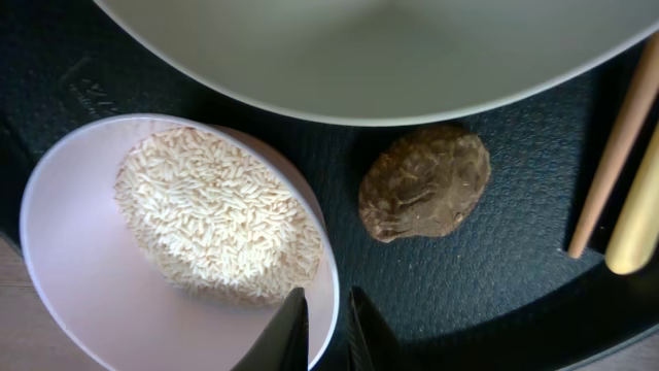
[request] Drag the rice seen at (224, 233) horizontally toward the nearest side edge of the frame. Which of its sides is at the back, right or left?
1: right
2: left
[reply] 1: right
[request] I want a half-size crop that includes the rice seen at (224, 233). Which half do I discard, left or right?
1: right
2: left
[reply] 1: right
